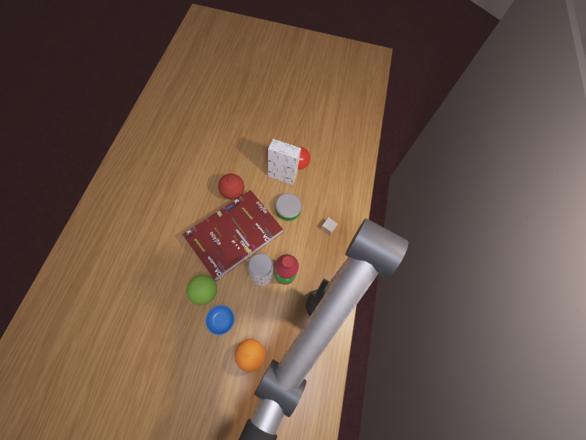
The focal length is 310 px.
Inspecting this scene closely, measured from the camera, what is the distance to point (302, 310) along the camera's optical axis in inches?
34.45

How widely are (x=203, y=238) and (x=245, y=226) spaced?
0.129m

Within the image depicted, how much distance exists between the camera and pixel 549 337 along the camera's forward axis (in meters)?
0.630

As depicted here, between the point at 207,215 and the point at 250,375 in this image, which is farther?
the point at 207,215

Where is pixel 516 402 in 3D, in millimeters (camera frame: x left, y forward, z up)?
(-489, 670, -400)

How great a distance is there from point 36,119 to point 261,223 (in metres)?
2.232

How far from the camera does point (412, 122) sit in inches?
94.69

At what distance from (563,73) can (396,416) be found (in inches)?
49.51

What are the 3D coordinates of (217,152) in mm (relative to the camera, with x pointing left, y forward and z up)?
(259, 1059, 232)

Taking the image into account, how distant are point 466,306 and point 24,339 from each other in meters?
1.235

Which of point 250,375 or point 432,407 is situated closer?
point 250,375

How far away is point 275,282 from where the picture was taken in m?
0.900

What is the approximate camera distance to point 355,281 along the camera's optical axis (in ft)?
1.607

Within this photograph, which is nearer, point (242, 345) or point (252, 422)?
point (252, 422)

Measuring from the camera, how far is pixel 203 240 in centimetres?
89.9

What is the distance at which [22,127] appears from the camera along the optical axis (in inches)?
84.03

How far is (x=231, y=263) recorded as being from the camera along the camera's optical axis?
0.879 metres
